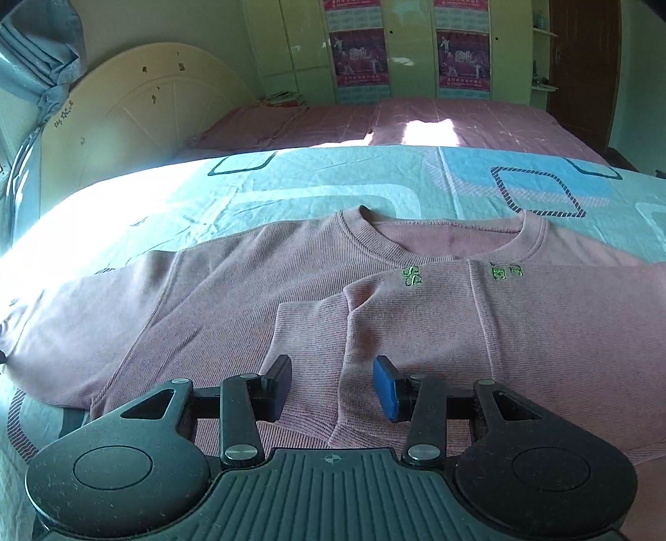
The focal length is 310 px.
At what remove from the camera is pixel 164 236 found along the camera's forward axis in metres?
0.343

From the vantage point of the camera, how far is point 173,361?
0.208 metres

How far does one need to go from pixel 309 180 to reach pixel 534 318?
29.6 centimetres

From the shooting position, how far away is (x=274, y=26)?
166.7cm

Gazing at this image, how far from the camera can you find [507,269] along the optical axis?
0.704 feet

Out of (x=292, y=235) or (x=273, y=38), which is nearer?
(x=292, y=235)

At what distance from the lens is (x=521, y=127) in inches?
41.01

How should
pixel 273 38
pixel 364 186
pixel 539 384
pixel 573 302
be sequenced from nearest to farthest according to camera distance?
pixel 539 384 → pixel 573 302 → pixel 364 186 → pixel 273 38

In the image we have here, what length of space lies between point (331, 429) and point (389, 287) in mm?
106

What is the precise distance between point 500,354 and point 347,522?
6.43 inches

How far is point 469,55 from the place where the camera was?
158.8 centimetres

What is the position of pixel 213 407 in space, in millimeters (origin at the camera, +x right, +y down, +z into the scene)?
(-37, 37, 87)

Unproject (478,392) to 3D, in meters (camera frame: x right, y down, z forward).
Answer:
(0.043, 0.030, 0.080)

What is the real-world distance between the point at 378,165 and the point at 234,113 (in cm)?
172.3

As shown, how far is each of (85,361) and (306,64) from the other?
2.412 meters

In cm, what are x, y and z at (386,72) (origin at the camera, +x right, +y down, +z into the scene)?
(38.4, -155.6, 183.6)

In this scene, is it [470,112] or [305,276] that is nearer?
[305,276]

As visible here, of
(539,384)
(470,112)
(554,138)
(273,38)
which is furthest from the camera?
(273,38)

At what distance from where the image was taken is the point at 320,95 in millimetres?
2063

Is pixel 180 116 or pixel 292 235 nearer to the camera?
pixel 292 235

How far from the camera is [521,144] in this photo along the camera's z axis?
89.6 cm

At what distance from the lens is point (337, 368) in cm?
18.1

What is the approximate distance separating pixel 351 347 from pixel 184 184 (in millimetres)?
411
